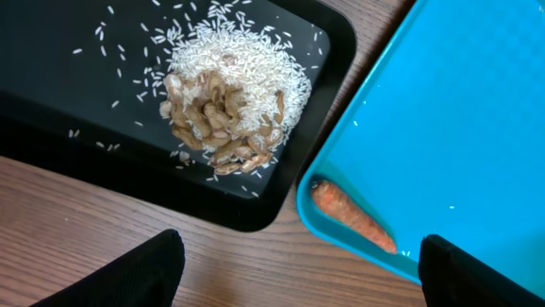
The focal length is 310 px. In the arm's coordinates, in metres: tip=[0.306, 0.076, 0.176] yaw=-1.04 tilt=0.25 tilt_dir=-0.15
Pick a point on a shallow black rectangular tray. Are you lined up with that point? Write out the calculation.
Shallow black rectangular tray: at (57, 24)
Spot straight below the gripper: (269, 126)
Offset right in the image ≈ -0.153 m
Offset up in the image ≈ 0.078 m
Image right, in the arm's axes = (cos(yaw), sin(yaw)) = (cos(-1.04), sin(-1.04)) = (0.506, -0.862)
Image up, in the arm's axes = (-sin(yaw), cos(yaw)) = (0.862, 0.506)
Move = offset right × image right + offset up × image up = -0.153 × (0.506, -0.862) + 0.078 × (0.862, 0.506) = (-0.010, 0.171) m
New position = tip + move = (0.306, 0.076) + (-0.010, 0.171) = (0.296, 0.247) m
Length of the move = √((-0.010)² + 0.171²) = 0.171 m
Lined up (within 0.02 m)? 0.171 ≥ 0.02, so no
